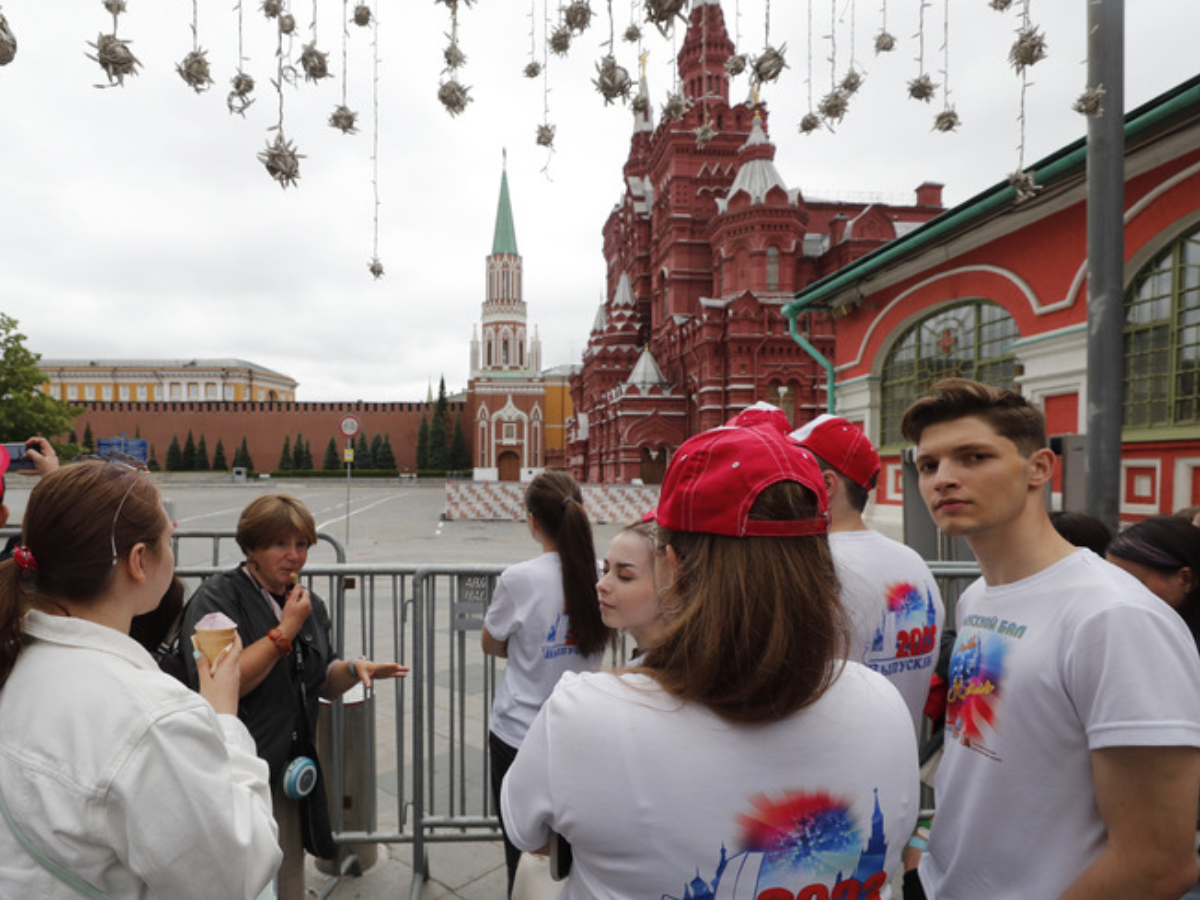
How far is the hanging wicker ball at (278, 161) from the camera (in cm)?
235.2
